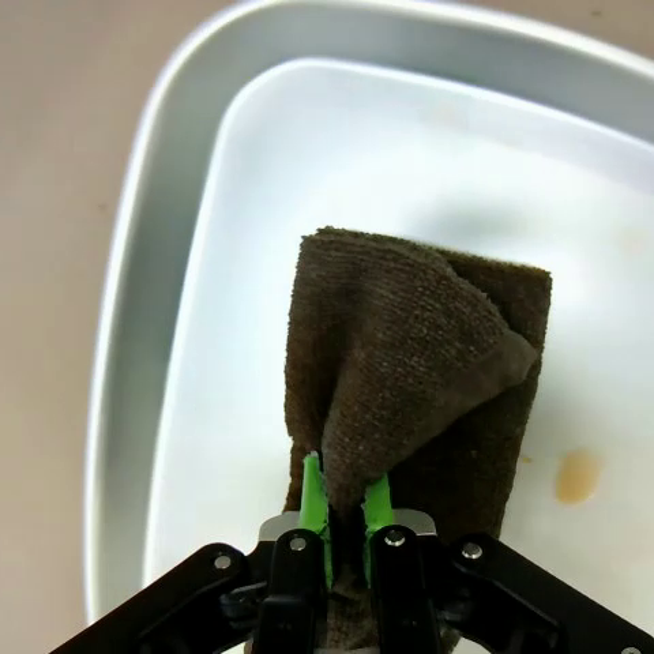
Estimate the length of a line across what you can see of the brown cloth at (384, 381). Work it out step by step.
True span ≈ 7.3 cm
Endpoints: (286, 362), (529, 410)
Apparent span = sqrt((529 - 286)^2 + (410 - 362)^2) = 248 px
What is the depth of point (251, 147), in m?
0.159
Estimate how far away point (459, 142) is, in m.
0.147
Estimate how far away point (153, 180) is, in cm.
14.7
